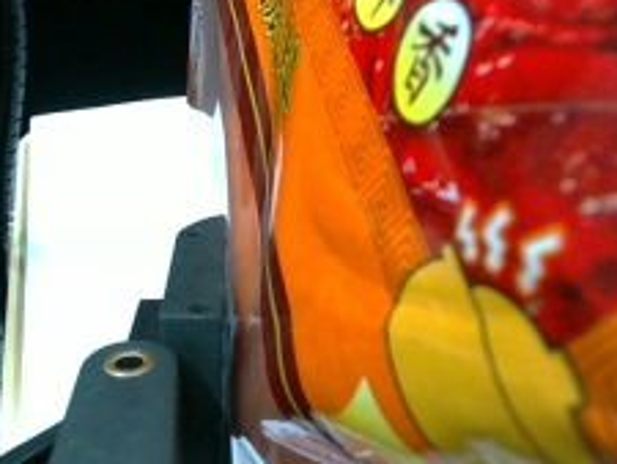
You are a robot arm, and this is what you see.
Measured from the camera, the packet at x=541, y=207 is 0.046 m away.
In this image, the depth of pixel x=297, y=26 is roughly 0.075 m.
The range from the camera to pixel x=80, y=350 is 0.334 m.
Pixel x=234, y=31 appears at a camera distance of 0.099 m.
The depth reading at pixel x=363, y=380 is 0.060 m.
